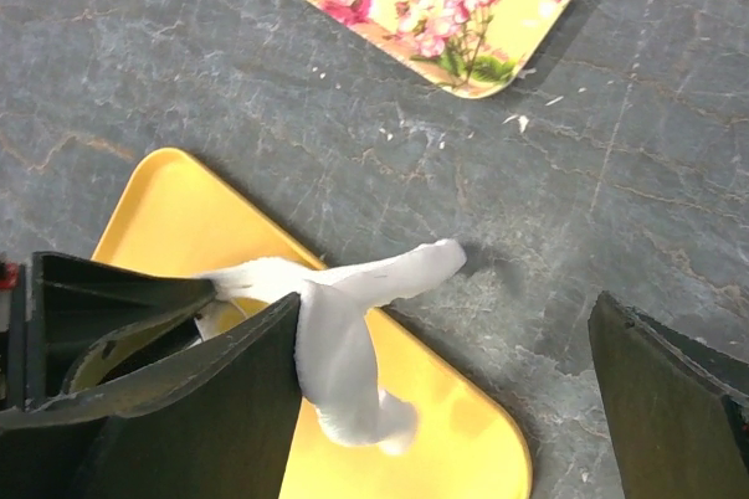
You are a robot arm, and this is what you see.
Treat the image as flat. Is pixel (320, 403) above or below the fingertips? Below.
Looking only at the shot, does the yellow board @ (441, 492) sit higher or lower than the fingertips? Lower.
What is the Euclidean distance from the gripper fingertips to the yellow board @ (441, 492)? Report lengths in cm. 14.3 centimeters.
